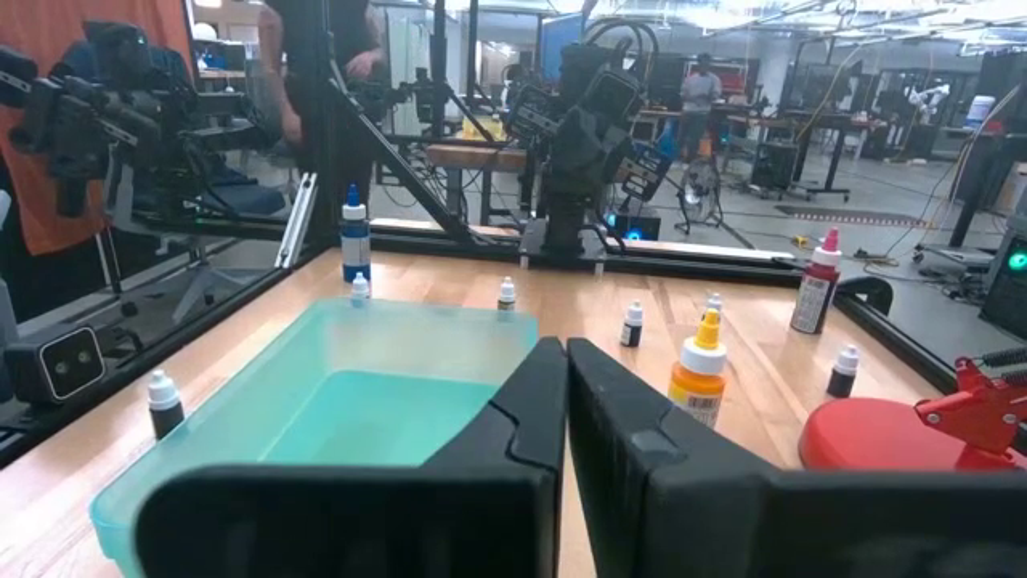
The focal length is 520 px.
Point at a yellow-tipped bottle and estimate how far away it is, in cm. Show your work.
Pixel: (697, 382)
Endpoints: (679, 359), (723, 370)
Span in pixels = sqrt((723 - 679)^2 + (370 - 359)^2) = 45 px
Physical span ≈ 2.7 cm
Depth = focal length * physical span / span in pixels = 520 * 2.7 / 45 = 31.2 cm
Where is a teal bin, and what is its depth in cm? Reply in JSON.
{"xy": [373, 379], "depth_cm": 44.8}
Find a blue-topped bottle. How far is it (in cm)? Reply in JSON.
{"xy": [355, 209], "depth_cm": 62.5}
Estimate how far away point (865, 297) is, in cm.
68.1
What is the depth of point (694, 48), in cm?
417.8
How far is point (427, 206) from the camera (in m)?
0.746
